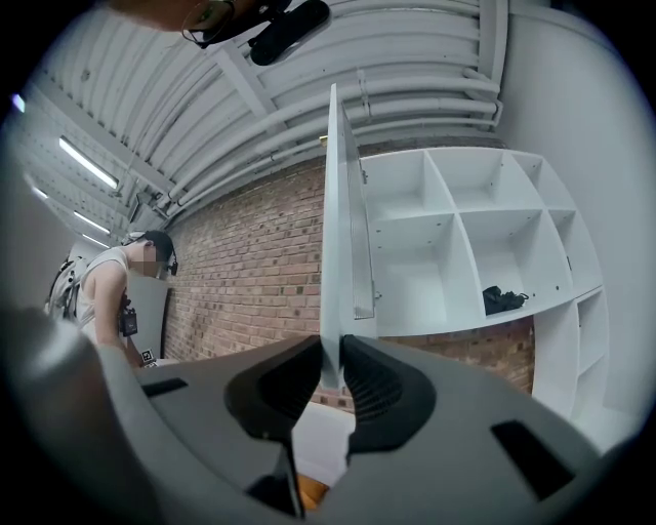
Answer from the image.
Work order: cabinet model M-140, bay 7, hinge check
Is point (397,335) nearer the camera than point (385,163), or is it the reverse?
point (397,335)
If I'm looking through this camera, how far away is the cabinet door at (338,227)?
roughly 12.6 centimeters
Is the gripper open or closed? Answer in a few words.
Nearly closed
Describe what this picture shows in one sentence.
A gripper is at the edge of an open white cabinet door, with mostly empty white shelves beside it, a brick wall behind, and a person in a dark cap on the left.
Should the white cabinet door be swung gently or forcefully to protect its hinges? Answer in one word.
Gently
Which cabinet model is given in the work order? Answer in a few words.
M-140
